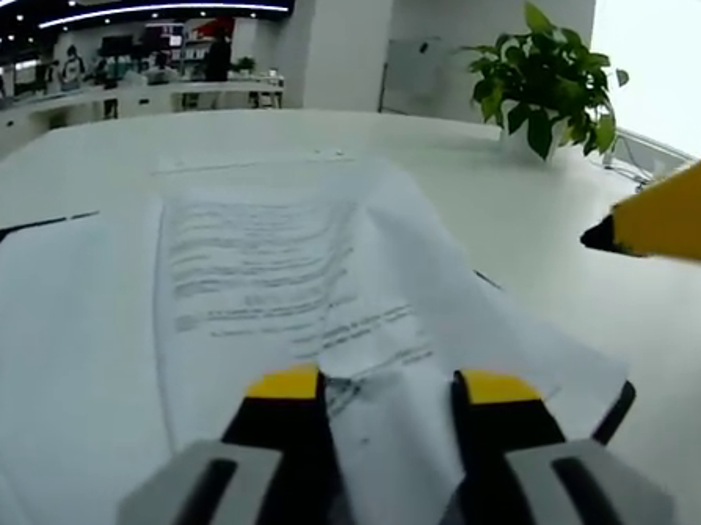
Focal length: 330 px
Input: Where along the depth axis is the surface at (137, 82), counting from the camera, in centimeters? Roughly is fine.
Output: 231 centimeters
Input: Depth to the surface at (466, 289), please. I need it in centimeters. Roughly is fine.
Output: 18 centimeters
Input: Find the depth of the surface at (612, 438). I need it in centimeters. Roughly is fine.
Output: 10 centimeters
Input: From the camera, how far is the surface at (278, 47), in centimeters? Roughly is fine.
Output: 551 centimeters
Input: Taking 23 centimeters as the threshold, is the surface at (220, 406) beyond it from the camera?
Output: no
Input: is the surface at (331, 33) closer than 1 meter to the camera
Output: no
